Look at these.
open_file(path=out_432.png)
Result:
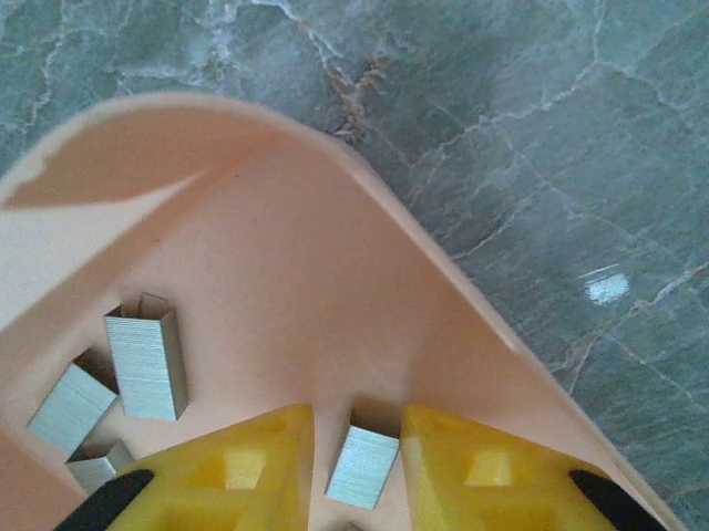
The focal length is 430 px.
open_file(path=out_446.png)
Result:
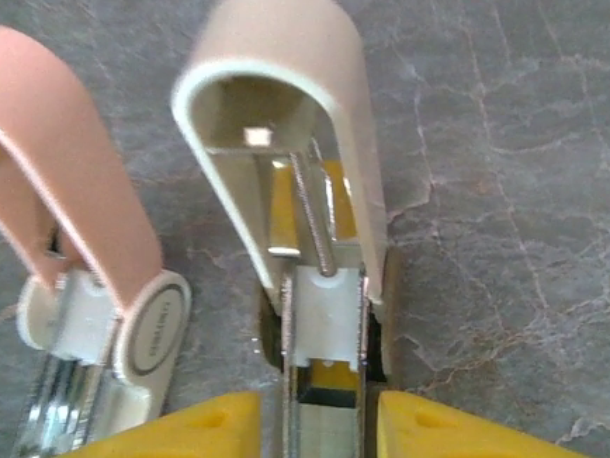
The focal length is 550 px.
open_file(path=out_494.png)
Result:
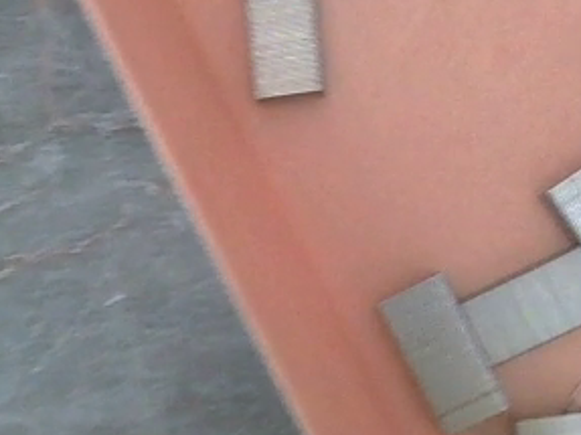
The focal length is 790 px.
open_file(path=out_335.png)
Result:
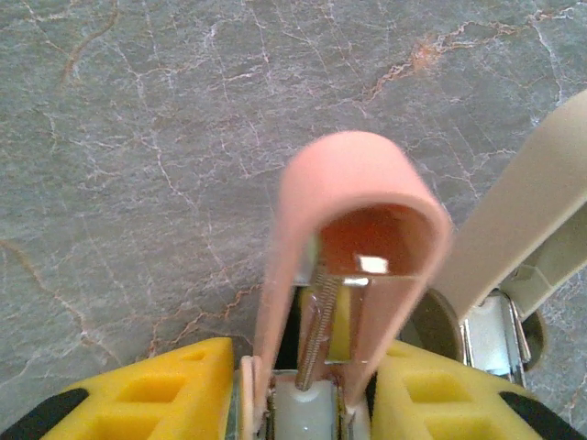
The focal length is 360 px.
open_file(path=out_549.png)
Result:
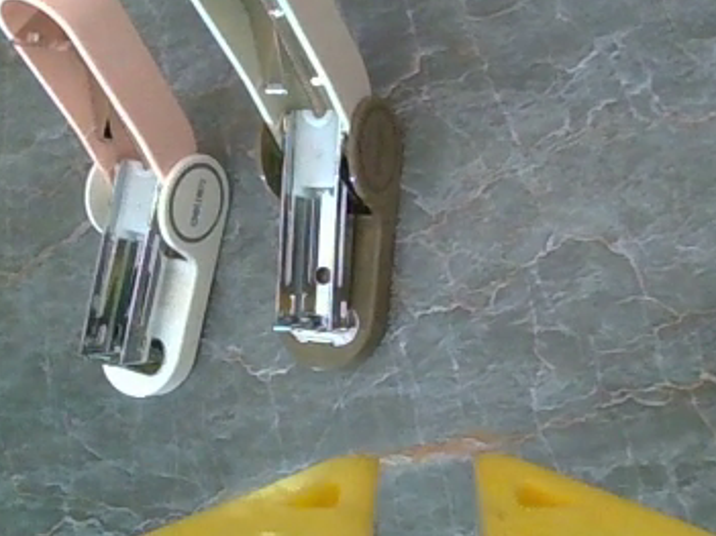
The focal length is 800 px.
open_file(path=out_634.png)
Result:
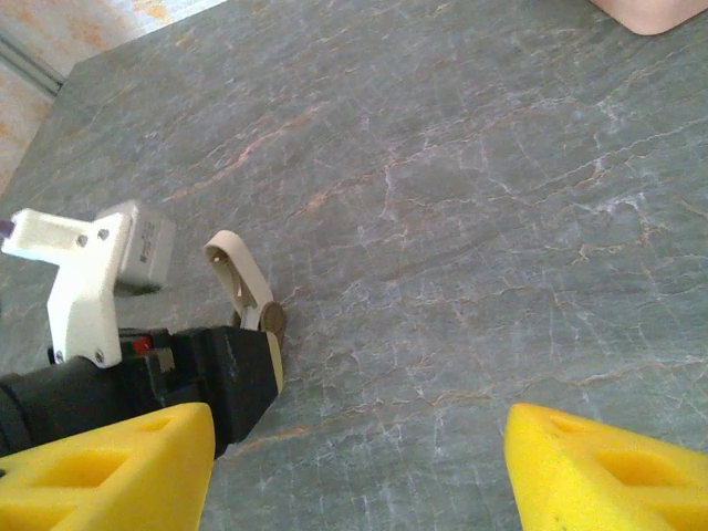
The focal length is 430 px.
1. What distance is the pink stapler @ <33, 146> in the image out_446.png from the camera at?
approximately 0.078 m
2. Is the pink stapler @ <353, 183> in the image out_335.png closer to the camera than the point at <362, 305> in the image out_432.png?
yes
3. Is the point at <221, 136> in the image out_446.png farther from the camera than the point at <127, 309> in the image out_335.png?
no
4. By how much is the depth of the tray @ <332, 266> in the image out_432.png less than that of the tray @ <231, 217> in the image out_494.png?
0.033 m
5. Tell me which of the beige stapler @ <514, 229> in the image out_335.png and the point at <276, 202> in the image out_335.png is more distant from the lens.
the point at <276, 202> in the image out_335.png
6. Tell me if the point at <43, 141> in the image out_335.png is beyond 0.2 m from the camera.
no
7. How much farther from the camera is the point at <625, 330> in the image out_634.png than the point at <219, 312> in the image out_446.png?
0.079 m
